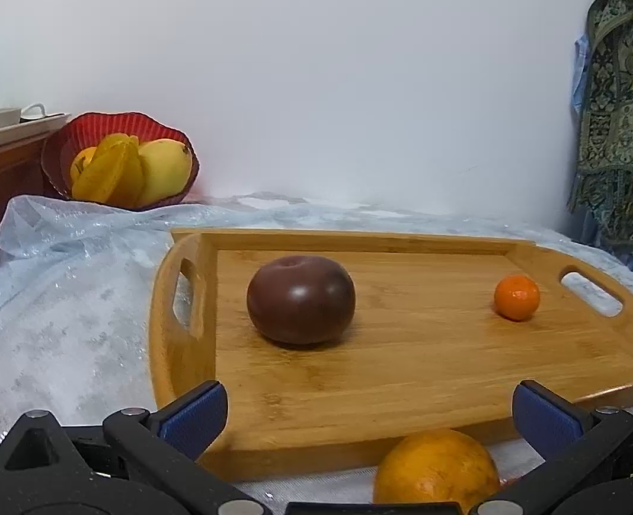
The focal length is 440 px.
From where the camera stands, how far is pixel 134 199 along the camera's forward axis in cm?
49.2

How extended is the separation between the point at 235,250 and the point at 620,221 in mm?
673

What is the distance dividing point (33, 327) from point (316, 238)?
0.846 feet

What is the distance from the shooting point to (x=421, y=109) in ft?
2.363

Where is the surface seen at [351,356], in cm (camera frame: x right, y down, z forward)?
(2.0, 6.0, 26.2)

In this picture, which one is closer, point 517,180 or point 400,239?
point 400,239

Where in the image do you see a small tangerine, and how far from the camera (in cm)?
(517, 298), 31.0 cm

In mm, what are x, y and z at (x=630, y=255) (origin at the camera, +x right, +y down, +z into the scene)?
(601, -10, 696)

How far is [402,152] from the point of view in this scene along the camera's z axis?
74.5 cm

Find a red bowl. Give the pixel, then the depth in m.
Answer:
(78, 134), 0.559 m

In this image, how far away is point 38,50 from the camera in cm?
58.5

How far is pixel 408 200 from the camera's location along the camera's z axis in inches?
30.64

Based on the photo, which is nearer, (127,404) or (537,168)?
(127,404)

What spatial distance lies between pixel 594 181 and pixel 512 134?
7.06 inches

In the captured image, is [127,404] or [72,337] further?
[72,337]

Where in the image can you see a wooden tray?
[405, 377]

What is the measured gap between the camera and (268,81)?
674mm

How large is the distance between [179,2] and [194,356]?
61.4 cm

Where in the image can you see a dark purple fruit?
(301,299)

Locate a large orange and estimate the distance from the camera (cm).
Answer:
(434, 465), 14.7 cm

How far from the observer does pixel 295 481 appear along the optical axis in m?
0.178

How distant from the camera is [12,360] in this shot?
9.25 inches
